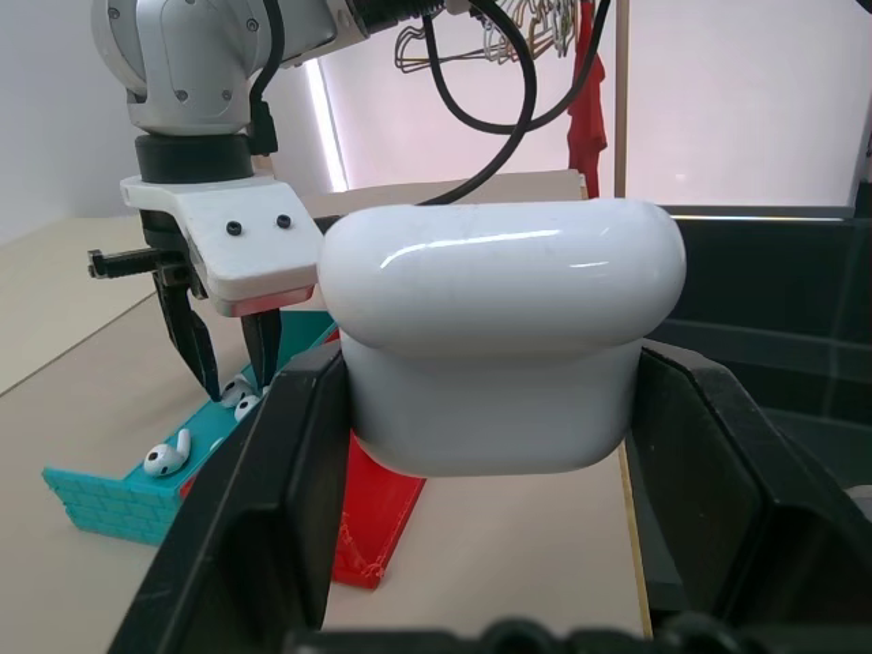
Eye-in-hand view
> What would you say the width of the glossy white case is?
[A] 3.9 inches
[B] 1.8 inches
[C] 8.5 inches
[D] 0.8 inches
B
